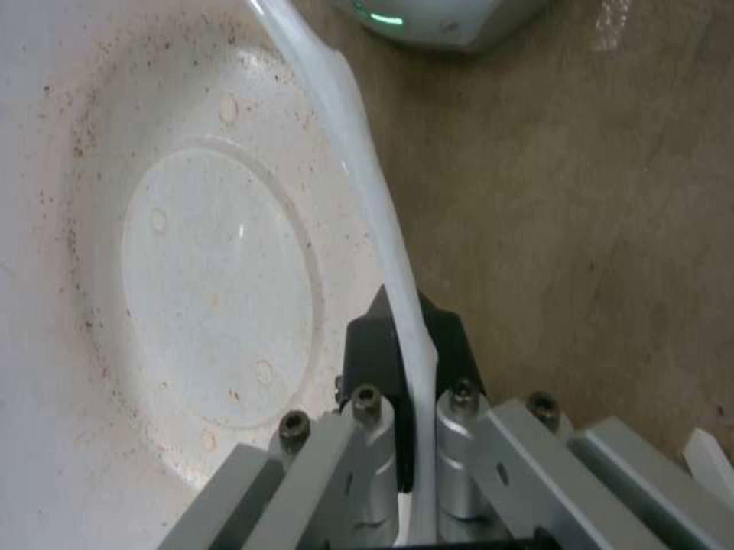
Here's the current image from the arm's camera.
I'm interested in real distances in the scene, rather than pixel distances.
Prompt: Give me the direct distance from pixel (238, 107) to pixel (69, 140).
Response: 8.3 cm

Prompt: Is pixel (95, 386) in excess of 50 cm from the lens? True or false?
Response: False

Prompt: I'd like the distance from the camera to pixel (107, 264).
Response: 19.6 cm

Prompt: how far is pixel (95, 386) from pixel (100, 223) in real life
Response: 6.8 cm

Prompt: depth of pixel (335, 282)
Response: 16.8 cm

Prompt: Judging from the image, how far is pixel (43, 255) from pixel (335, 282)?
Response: 14.7 cm

